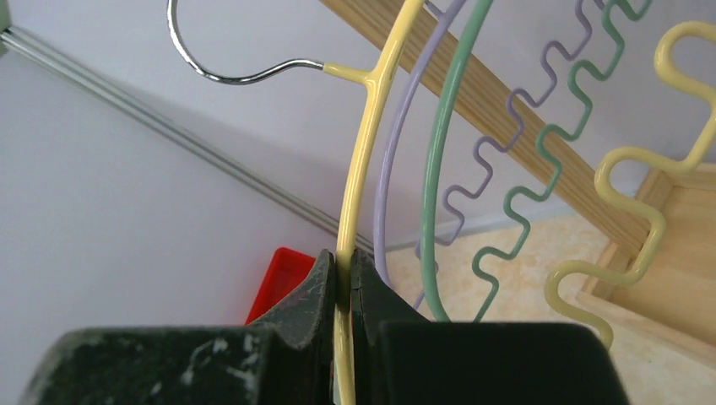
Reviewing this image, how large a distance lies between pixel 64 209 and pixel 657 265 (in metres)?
1.00

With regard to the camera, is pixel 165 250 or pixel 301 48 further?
pixel 165 250

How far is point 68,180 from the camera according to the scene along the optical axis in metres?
0.71

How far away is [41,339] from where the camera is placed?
0.63 meters

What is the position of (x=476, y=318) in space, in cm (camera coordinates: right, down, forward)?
(21.9, 21.1, 67.5)

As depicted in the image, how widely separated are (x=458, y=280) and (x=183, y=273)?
0.59 meters

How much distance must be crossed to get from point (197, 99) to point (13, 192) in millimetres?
365

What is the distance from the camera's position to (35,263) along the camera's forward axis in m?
0.65

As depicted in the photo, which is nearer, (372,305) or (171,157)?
(372,305)

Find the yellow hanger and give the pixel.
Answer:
(371,126)

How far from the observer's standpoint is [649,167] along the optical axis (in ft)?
1.73

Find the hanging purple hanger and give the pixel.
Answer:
(390, 143)

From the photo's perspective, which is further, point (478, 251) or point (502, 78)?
point (478, 251)

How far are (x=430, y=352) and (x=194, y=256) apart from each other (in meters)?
0.86

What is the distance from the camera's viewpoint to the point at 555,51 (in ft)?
1.49

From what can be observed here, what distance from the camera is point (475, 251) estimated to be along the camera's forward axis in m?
0.78

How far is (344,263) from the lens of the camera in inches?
4.96

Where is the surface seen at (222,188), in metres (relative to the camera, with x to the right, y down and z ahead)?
(-0.327, -0.040, 0.878)

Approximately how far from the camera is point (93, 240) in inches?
27.81
